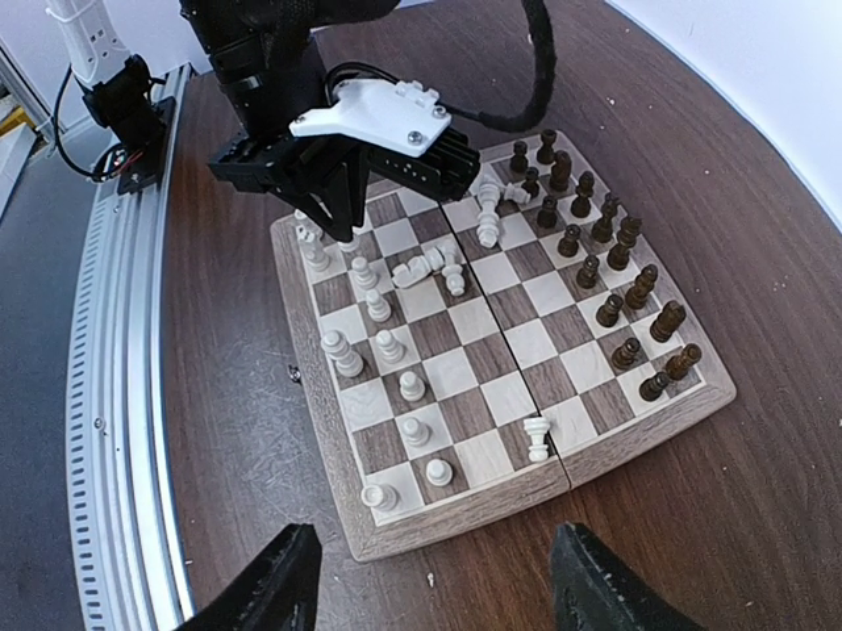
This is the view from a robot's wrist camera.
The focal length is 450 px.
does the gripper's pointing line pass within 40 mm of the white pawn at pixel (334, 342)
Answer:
no
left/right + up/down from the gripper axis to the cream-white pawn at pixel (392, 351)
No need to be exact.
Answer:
left: 26 mm, then down: 55 mm
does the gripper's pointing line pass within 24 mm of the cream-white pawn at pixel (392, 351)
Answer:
no
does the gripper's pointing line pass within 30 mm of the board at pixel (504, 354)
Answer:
no
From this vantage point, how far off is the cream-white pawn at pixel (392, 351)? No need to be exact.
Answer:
295 mm
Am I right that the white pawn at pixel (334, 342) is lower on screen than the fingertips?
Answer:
no
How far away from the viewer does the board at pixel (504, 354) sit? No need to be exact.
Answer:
297 mm
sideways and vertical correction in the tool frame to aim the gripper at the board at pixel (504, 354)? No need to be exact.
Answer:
right: 49 mm, then down: 58 mm
